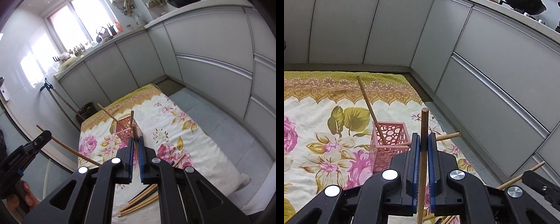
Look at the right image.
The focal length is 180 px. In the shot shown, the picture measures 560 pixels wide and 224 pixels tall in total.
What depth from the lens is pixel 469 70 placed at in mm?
995

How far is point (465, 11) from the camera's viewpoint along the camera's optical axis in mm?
954

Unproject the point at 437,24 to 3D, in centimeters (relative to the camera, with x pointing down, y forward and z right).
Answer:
(-59.7, 116.6, 10.6)

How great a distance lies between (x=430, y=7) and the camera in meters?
1.195

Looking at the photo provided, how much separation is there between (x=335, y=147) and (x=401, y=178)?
398mm

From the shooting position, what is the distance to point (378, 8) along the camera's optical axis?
40.39 inches

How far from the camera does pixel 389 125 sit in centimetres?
41.9

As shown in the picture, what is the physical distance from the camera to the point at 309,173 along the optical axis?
33.7cm

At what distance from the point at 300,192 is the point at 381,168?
7.70 inches

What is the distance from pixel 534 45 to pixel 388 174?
832 mm

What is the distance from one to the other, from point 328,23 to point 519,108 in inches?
45.58

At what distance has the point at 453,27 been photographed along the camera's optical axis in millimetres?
1047

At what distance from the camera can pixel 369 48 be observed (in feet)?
3.957

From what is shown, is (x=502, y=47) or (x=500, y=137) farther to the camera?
(x=500, y=137)

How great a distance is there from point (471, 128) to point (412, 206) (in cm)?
100.3

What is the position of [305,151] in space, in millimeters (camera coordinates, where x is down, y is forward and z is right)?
(101, 371, -276)

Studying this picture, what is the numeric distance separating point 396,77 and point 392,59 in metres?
0.651

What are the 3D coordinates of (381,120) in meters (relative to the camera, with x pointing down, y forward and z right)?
(0.026, 0.556, -0.124)

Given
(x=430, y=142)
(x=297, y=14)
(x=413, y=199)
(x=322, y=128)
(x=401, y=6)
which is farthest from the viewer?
(x=401, y=6)

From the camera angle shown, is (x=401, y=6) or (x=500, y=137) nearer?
(x=500, y=137)

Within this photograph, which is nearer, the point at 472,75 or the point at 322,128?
the point at 322,128

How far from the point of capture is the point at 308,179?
326mm

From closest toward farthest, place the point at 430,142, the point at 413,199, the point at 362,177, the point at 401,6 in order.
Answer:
the point at 413,199, the point at 430,142, the point at 362,177, the point at 401,6
